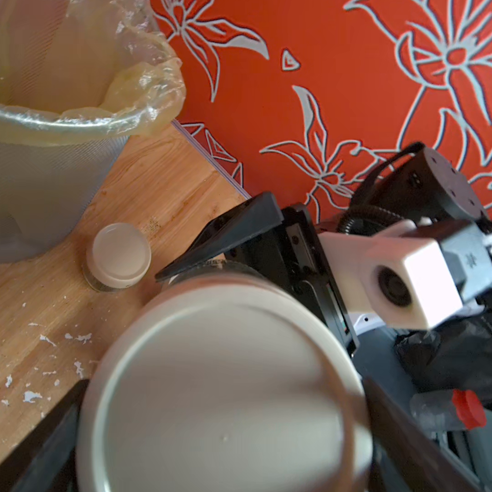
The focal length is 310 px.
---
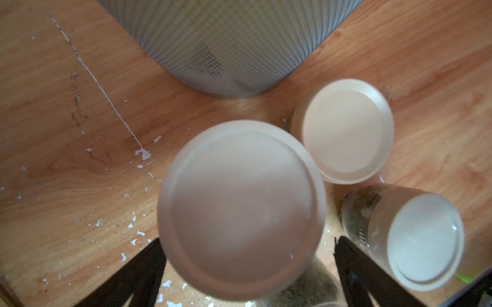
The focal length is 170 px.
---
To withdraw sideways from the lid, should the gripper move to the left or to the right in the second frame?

left

